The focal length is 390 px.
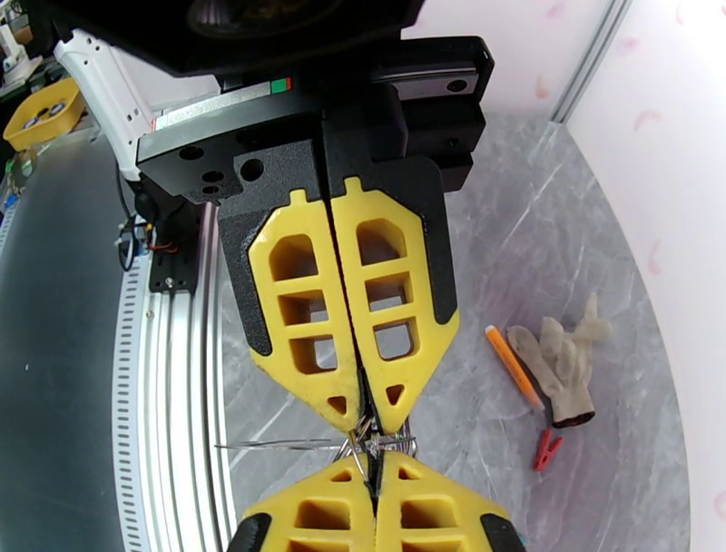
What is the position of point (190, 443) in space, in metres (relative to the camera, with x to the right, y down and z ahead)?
(-0.208, 0.187, 0.367)

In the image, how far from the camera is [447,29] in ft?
1.911

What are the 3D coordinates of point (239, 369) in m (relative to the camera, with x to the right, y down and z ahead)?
(-0.155, 0.105, 0.418)

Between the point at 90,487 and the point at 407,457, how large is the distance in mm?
471

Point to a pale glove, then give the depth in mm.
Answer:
[558, 359], 449 mm

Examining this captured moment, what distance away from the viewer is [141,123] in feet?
1.065

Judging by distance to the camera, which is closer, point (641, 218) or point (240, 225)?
point (240, 225)

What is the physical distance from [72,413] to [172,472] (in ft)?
0.543

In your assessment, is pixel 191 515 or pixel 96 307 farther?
pixel 96 307

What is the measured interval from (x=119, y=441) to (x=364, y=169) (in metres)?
0.455

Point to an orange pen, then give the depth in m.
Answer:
(513, 369), 0.453 m

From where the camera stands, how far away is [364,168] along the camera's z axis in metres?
0.086

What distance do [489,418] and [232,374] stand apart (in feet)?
1.022

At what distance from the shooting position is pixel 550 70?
0.671 metres

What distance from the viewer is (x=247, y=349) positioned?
1.413 ft

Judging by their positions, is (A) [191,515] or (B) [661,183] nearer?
(A) [191,515]

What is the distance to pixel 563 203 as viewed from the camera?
624 millimetres

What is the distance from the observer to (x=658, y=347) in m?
0.514

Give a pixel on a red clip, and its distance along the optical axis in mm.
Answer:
(544,450), 406 mm

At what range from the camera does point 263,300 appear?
0.088 metres
